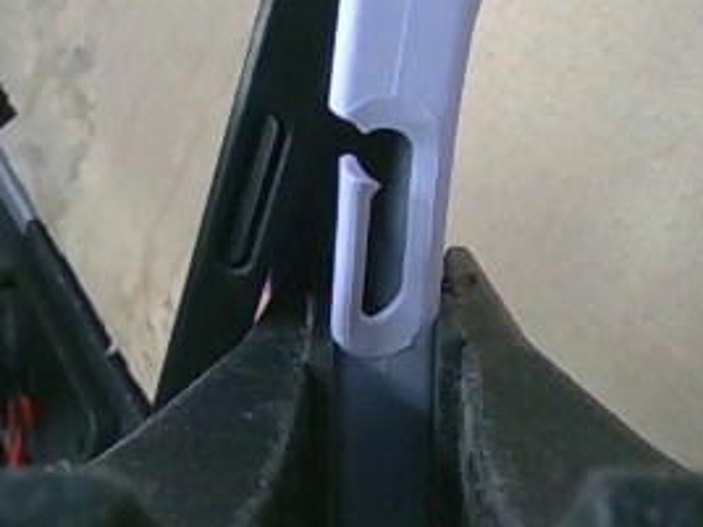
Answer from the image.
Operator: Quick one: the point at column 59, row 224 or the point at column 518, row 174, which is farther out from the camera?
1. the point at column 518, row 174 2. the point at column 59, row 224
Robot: 2
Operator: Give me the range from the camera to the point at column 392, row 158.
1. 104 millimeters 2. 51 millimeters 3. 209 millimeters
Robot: 1
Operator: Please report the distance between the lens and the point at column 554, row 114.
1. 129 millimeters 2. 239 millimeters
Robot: 2
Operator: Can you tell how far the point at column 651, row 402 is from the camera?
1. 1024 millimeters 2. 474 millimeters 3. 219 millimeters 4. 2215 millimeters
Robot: 3
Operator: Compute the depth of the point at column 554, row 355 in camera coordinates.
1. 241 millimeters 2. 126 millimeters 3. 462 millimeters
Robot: 1
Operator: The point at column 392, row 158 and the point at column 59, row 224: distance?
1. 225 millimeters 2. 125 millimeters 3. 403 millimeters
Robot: 3
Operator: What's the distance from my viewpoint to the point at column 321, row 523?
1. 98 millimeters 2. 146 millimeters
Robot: 1
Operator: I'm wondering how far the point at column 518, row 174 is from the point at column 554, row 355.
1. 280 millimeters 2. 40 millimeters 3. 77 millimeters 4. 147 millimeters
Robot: 2
